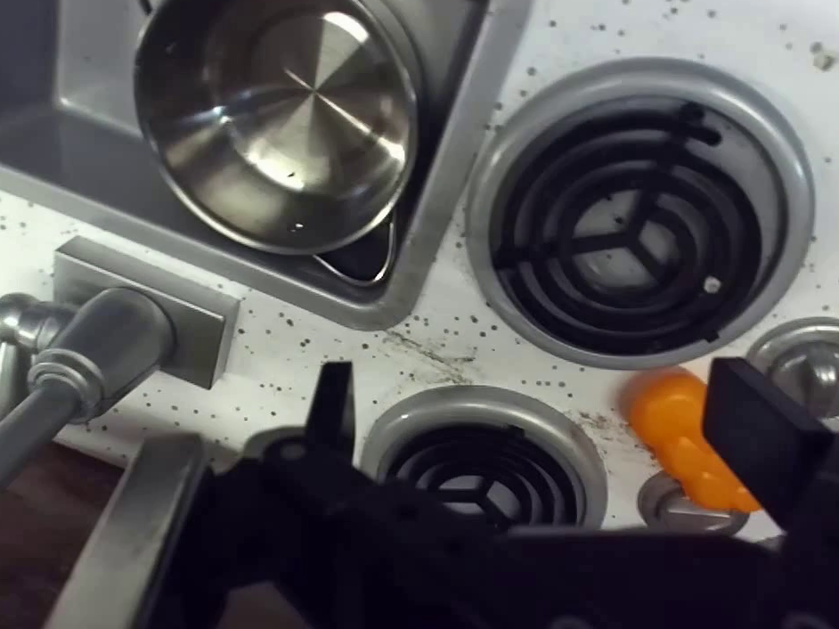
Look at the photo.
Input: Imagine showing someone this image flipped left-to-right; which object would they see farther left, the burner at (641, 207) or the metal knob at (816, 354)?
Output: The metal knob
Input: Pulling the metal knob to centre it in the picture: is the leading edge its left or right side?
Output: Left
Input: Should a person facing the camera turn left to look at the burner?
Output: Yes
